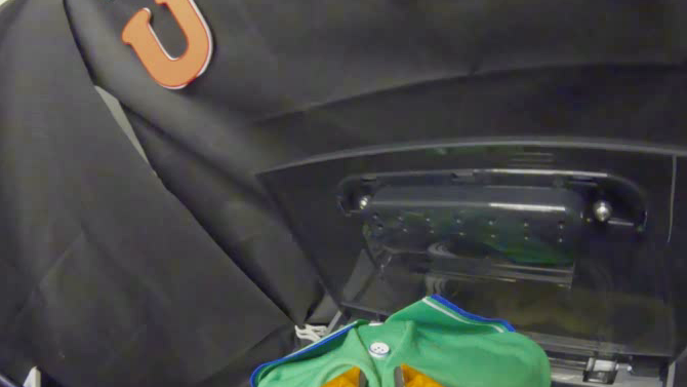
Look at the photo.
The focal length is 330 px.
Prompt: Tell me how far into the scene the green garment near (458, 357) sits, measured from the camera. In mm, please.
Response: 128

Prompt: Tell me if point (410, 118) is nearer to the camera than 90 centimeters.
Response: yep

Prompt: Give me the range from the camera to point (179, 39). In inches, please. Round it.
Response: 24

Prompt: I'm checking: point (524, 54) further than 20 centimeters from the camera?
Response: yep

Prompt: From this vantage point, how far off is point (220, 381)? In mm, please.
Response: 1076

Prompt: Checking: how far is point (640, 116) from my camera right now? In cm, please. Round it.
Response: 32

